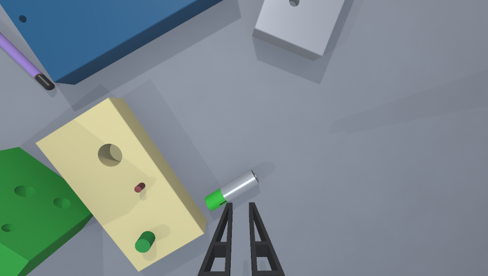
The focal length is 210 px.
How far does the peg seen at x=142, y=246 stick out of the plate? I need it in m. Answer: 0.011 m.
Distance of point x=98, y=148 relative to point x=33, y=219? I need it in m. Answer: 0.061 m.
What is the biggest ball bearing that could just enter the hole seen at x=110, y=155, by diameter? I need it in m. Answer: 0.019 m.
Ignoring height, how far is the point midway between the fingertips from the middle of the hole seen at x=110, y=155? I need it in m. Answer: 0.106 m.
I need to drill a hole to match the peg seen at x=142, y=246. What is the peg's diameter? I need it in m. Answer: 0.012 m.
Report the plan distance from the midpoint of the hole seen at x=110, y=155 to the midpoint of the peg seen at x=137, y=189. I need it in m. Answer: 0.035 m.
